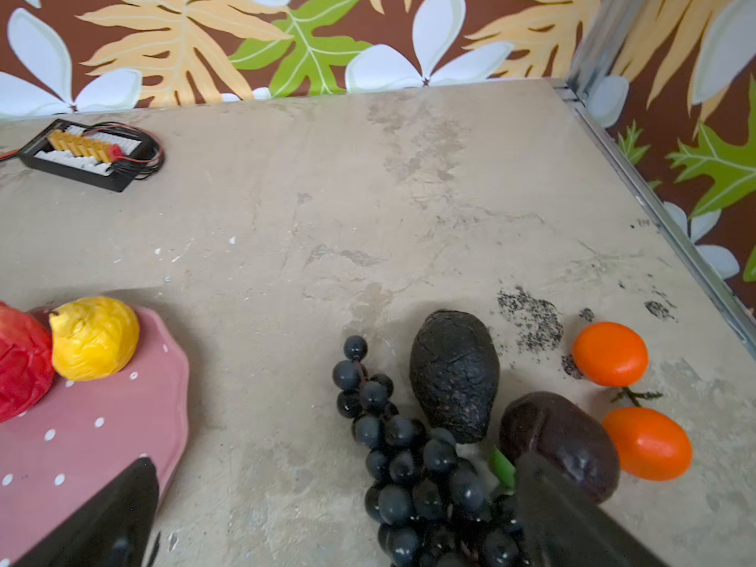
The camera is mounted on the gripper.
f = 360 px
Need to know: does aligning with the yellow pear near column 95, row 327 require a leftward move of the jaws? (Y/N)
Y

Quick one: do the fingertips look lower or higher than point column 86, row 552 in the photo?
In the photo, the fingertips appear higher than point column 86, row 552.

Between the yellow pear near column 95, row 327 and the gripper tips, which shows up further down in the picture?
The gripper tips are further down in the picture.

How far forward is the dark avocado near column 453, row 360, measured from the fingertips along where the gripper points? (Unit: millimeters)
Close to 115 millimeters.

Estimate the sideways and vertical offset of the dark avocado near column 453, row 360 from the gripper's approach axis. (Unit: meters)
The sideways and vertical offset from the gripper's axis to the dark avocado near column 453, row 360 is 0.07 meters right and 0.06 meters down.

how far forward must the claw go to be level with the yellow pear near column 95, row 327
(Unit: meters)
It's 0.14 meters.

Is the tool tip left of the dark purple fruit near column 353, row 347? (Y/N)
Y

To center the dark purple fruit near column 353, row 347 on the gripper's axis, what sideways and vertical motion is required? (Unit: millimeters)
In the gripper's frame, pointing the fingers straight at the dark purple fruit near column 353, row 347 calls for a shift of 14 millimeters right and 72 millimeters down.

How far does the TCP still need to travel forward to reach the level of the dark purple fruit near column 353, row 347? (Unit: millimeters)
Approx. 148 millimeters.

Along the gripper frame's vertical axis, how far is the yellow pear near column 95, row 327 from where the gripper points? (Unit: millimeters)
For the arm to point straight at the yellow pear near column 95, row 327, its up/down shift in gripper coordinates is 49 millimeters down.

